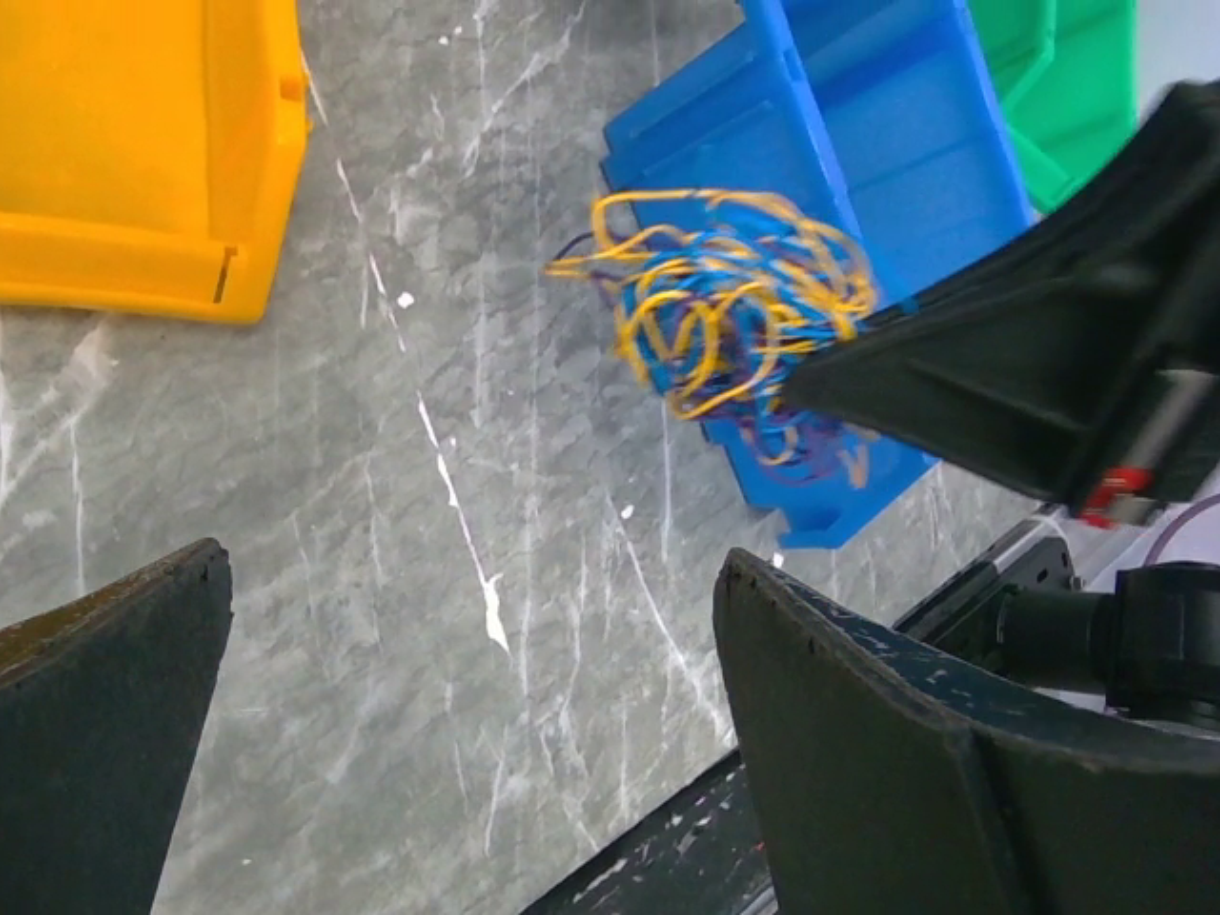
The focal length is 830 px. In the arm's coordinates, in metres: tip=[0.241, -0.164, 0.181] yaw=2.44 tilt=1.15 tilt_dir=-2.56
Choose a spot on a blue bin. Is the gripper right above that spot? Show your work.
Blue bin: at (767, 132)
Going straight down, the gripper lands at: (233, 580)
Error right in the picture ≈ 0.170 m
Error up in the picture ≈ 0.178 m
Picture right, in the arm's axes = (cos(yaw), sin(yaw)) = (cos(2.44), sin(2.44)) = (-0.764, 0.645)
Picture up, in the arm's axes = (-sin(yaw), cos(yaw)) = (-0.645, -0.764)
Move = error right * picture right + error up * picture up = 0.170 * (-0.764, 0.645) + 0.178 * (-0.645, -0.764) = (-0.245, -0.026) m
Goal = tip + move = (0.241, -0.164) + (-0.245, -0.026) = (-0.004, -0.190) m
Length of the move = sqrt((-0.245)^2 + (-0.026)^2) = 0.246 m
Lined up (within 0.02 m)? 0.246 >= 0.02, so no
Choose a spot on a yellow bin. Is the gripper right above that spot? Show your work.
Yellow bin: at (44, 147)
Going straight down, the gripper lands at: (233, 580)
Error right in the picture ≈ -0.073 m
Error up in the picture ≈ 0.141 m
Picture right, in the arm's axes = (cos(yaw), sin(yaw)) = (cos(2.44), sin(2.44)) = (-0.764, 0.645)
Picture up, in the arm's axes = (-sin(yaw), cos(yaw)) = (-0.645, -0.764)
Move = error right * picture right + error up * picture up = -0.073 * (-0.764, 0.645) + 0.141 * (-0.645, -0.764) = (-0.035, -0.155) m
Goal = tip + move = (0.241, -0.164) + (-0.035, -0.155) = (0.206, -0.319) m
Length of the move = sqrt((-0.035)^2 + (-0.155)^2) = 0.159 m
Lined up (within 0.02 m)? 0.159 >= 0.02, so no
